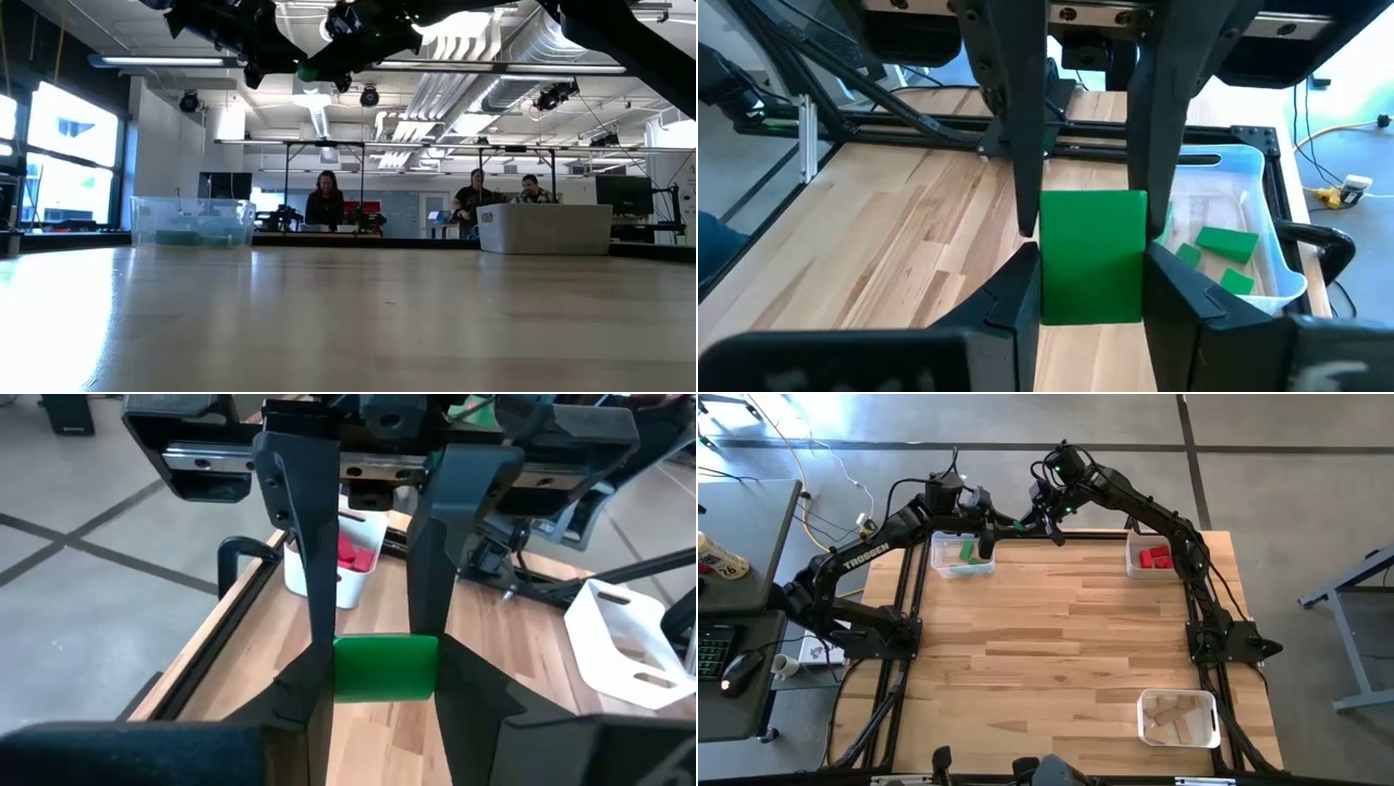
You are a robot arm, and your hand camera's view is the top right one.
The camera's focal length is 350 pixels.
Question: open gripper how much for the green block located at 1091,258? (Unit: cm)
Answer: approximately 2.8 centimetres

